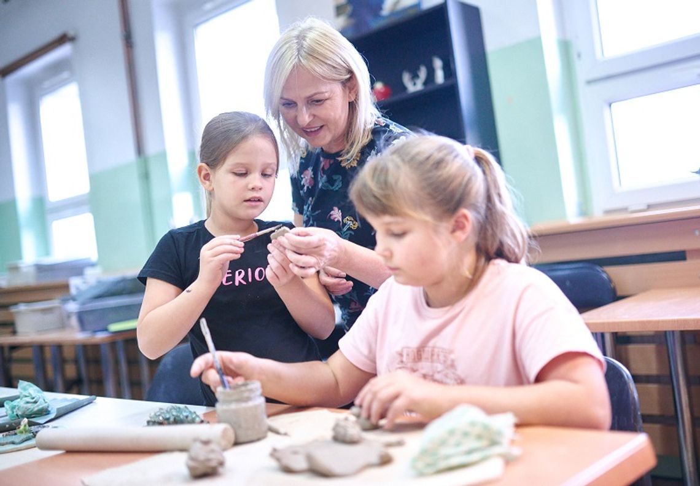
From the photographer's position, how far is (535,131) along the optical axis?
126 inches

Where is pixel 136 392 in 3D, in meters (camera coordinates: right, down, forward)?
(-1.50, 1.05, 4.89)

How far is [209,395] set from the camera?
1.61 meters

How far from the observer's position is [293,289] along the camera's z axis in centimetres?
154

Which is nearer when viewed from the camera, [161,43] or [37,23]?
[161,43]

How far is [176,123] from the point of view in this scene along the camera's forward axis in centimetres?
514

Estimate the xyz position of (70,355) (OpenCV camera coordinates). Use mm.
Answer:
(-2099, 843, 5227)

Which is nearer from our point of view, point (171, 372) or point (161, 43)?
point (171, 372)

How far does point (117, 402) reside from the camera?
1.62 metres

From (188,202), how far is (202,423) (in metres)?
4.16

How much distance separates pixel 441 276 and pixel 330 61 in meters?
0.74

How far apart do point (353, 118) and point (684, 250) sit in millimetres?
1530

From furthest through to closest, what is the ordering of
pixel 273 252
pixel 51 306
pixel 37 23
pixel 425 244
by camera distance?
pixel 37 23 > pixel 51 306 > pixel 273 252 > pixel 425 244

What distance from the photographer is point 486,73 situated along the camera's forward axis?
3348mm

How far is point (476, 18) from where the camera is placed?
335cm

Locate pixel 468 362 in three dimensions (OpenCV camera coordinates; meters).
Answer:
(0.18, 0.19, 1.08)

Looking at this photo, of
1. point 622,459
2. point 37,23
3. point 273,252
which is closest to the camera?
point 622,459

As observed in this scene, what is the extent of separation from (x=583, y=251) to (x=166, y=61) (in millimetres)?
3523

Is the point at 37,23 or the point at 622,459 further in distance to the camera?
the point at 37,23

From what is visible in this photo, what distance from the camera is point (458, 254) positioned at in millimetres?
1122

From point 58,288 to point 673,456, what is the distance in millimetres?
4328

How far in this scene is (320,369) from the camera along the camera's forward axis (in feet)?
4.31

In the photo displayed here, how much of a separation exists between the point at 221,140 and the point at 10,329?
4.77m
